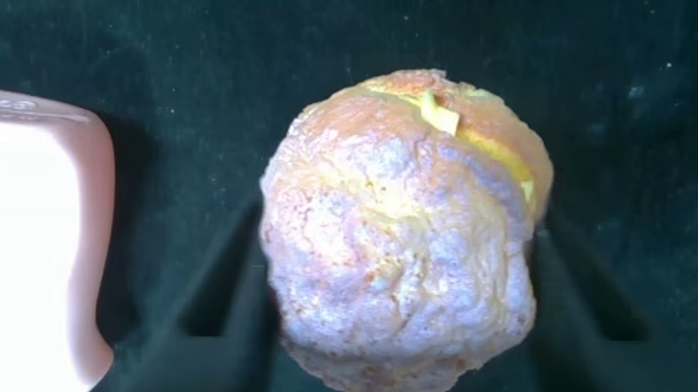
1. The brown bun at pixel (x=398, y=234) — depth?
about 87mm
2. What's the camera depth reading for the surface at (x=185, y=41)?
about 111mm
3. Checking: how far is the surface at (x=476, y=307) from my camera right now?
about 88mm
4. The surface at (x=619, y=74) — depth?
about 113mm
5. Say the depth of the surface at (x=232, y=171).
about 121mm
